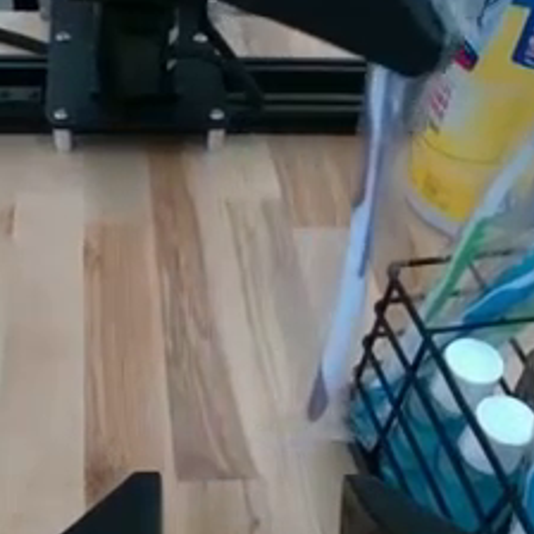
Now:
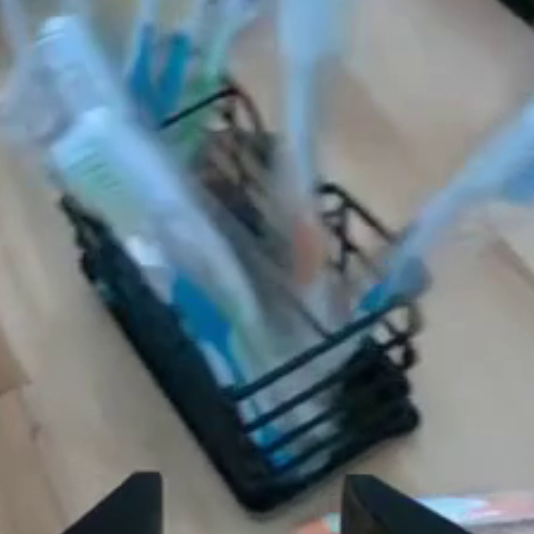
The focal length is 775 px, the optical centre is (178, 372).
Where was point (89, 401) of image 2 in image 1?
[310, 518]
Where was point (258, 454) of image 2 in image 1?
out of view
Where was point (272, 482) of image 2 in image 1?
out of view
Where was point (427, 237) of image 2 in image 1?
out of view
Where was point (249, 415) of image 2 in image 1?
out of view
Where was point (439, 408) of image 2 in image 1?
out of view
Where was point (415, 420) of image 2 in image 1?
out of view
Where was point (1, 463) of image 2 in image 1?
out of view
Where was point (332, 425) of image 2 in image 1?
out of view
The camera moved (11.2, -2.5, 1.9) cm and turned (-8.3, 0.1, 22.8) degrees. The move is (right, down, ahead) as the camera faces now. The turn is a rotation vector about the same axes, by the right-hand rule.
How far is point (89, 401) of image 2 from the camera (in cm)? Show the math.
Match in image 1: (310, 518)
Lens distortion: small
Without the rotation = (310, 518) rotated by (8.3, -0.1, -22.8) degrees = (331, 346)
Shift in x = 331 - 89 = 242 px
Pixels from centre = 331 - 178 = 153 px
Depth = (focal length * move right - pixels from centre * move ahead) / shift = (775 * 11.2 - 153 * 1.9) / 242 = (8680 - 290.7) / 242 = 8389.3 / 242 = 34.7 cm
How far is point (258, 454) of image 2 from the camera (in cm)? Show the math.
Match in image 1: out of view, so can't triangulate
Depth: about 27.8 cm
